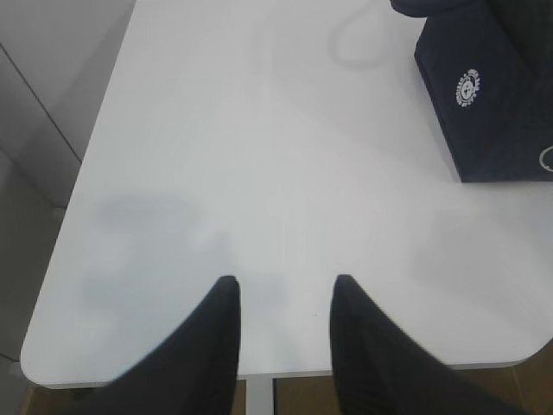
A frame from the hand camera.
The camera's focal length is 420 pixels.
Tell me how much more distant the spot at <199, 271> is than the spot at <152, 381>. Use a full sentence.
The additional distance from the camera to the spot at <199, 271>, beyond the spot at <152, 381>, is 32.3cm.
Depth-wise, how much farther is the spot at <215, 115> than the spot at <187, 278>? Use a full sentence.
The spot at <215, 115> sits deeper in the scene than the spot at <187, 278>, by 13.0cm.
How far into the scene is the spot at <291, 343>, counting from the camera? Use a full sentence.
Relative to the camera, the spot at <291, 343> sits at a depth of 34.5cm.
Is the spot at <444, 298> out past 20cm from the camera? Yes or no?
Yes
camera to the spot at <22, 103> distance pls
Use a full sentence.
Relative to the camera, the spot at <22, 103> sits at a depth of 101.8cm.
What distance separates the spot at <215, 115> from the spot at <291, 343>? Use a full sentence.
The segment joining the spot at <215, 115> and the spot at <291, 343> has a length of 29.1cm.
Give the 3D distance separating the spot at <187, 278> and the spot at <199, 271>. Use a full sentence.
distance from the spot at <187, 278> to the spot at <199, 271> is roughly 1.2cm
Calculate the distance from the spot at <152, 381> to the spot at <444, 298>. Use a full sentence.
Going straight from the spot at <152, 381> to the spot at <444, 298> covers 33.2cm.
